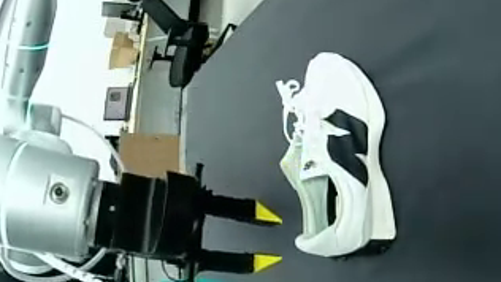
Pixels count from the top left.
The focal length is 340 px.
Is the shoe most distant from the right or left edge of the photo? Left
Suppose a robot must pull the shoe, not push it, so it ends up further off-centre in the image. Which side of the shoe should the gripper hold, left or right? Right
